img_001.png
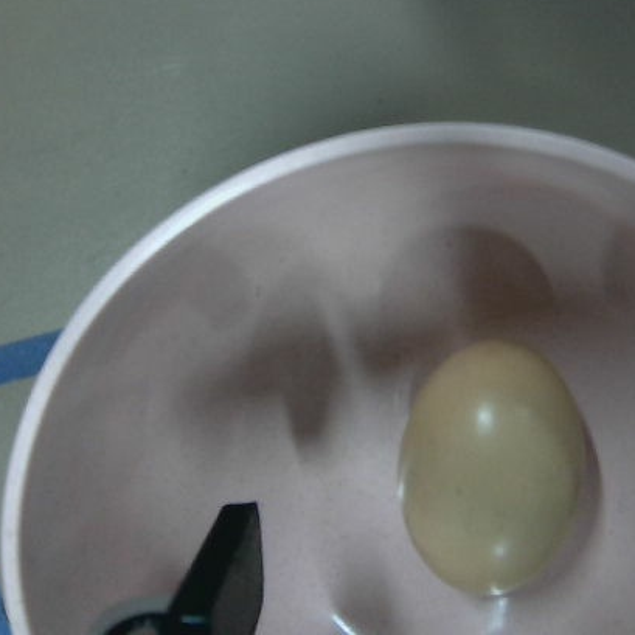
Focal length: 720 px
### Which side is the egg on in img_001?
right

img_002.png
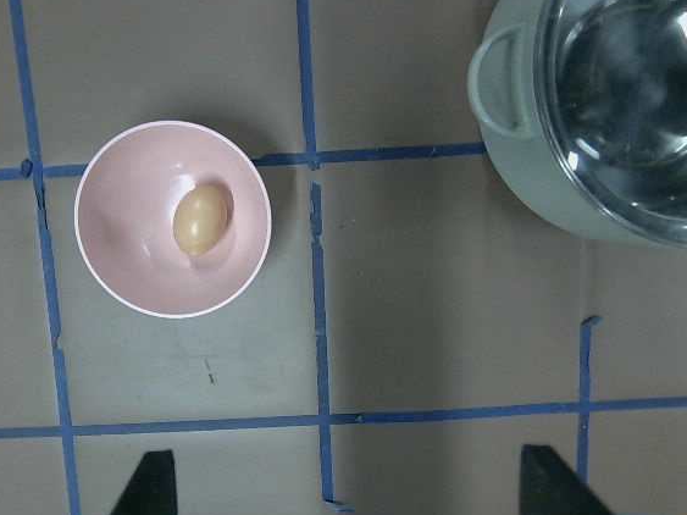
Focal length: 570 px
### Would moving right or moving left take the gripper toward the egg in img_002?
left

